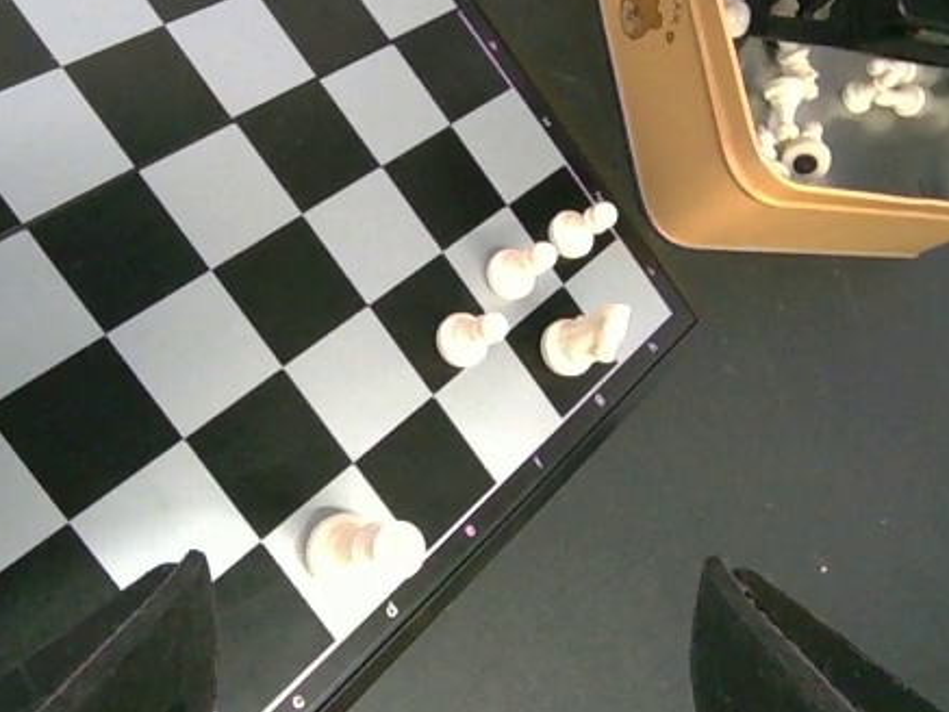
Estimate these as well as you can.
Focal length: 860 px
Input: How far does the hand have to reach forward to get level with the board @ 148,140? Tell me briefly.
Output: 14.9 cm along the approach axis.
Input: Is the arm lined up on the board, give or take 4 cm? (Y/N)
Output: N
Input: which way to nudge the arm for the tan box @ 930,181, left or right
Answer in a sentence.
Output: That's right.
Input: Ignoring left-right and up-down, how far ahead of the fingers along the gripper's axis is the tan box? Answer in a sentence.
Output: The tan box is 32.6 cm ahead.
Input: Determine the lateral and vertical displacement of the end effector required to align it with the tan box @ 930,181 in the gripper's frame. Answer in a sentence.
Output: You'd move 22.4 cm right and 4.5 cm down.
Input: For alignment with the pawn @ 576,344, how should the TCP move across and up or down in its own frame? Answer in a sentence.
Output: You'd move 3.4 cm right and 4.6 cm down.
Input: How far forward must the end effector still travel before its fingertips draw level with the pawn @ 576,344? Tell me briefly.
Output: Something like 15.5 cm.
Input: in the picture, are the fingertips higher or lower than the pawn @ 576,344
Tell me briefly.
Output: The fingertips are lower in the picture.
